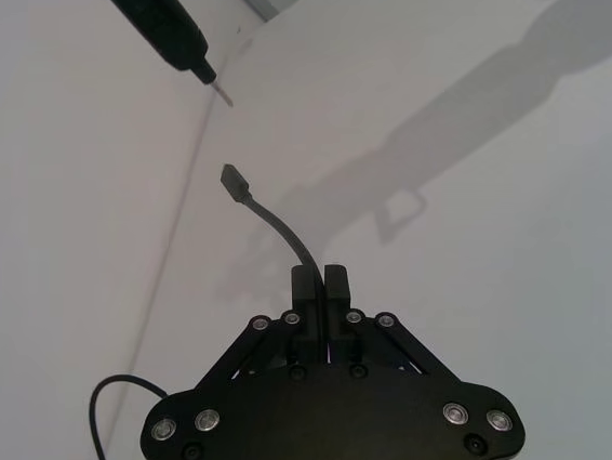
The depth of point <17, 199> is 46.6 centimetres.
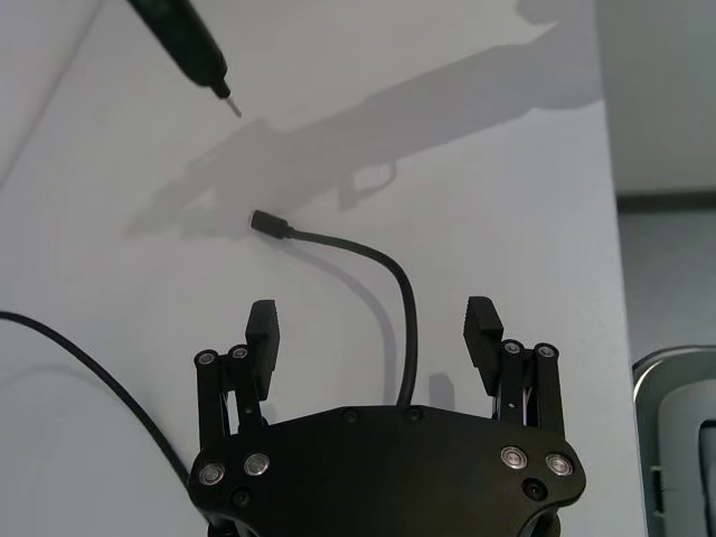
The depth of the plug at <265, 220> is 32.2 centimetres.
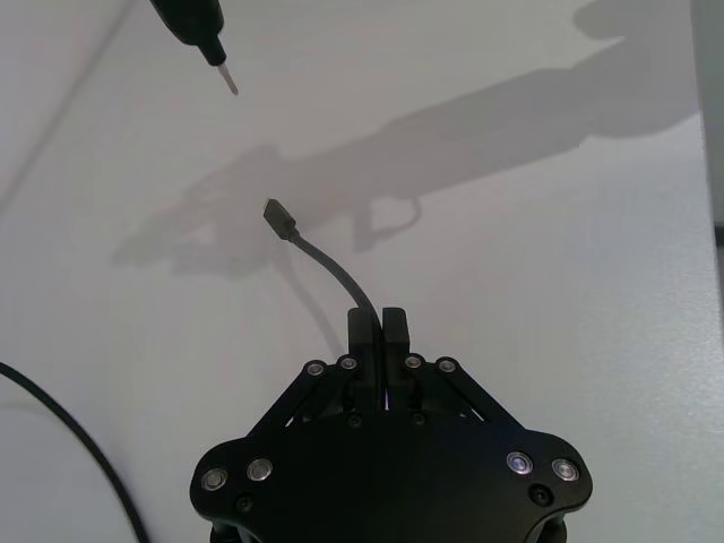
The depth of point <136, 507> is 23.3 centimetres.
